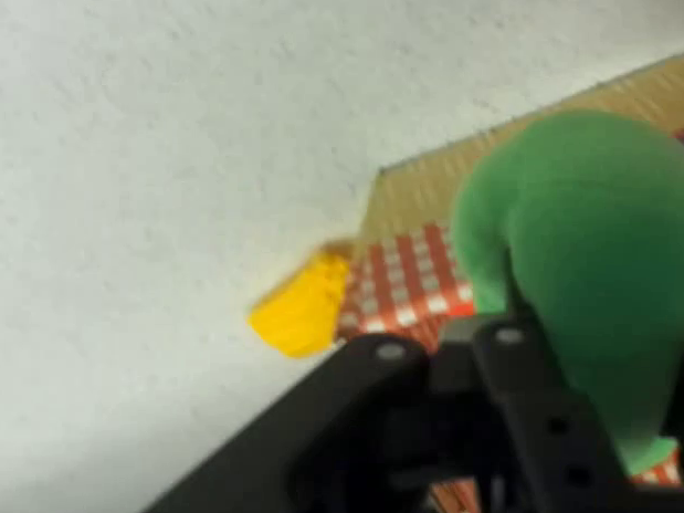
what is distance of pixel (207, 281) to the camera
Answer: Around 0.371 m.
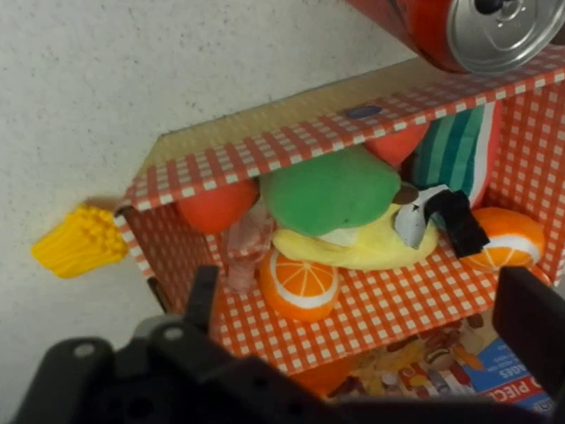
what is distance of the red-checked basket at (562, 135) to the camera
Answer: Around 0.307 m.
